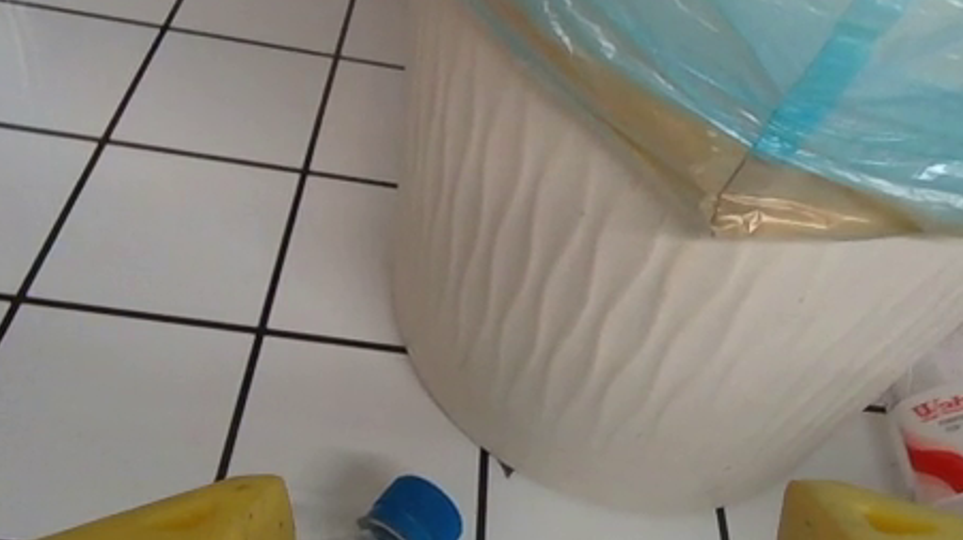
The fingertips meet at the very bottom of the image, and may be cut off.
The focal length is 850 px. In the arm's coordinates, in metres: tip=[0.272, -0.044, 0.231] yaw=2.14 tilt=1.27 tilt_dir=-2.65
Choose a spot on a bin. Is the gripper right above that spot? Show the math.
Bin: pixel (656, 314)
Spot straight below the gripper: below the image
Offset right in the image ≈ 0.055 m
Offset up in the image ≈ 0.105 m
Image right, in the arm's axes = (cos(yaw), sin(yaw)) = (cos(2.14), sin(2.14)) = (-0.539, 0.842)
Image up, in the arm's axes = (-sin(yaw), cos(yaw)) = (-0.842, -0.539)
Move = offset right · image right + offset up · image up = 0.055 · (-0.539, 0.842) + 0.105 · (-0.842, -0.539) = (-0.118, -0.010) m
Goal = tip + move = (0.272, -0.044) + (-0.118, -0.010) = (0.154, -0.054) m
Distance to move = √((-0.118)² + (-0.010)²) = 0.118 m
Lined up (within 0.02 m)? 0.118 ≥ 0.02, so no
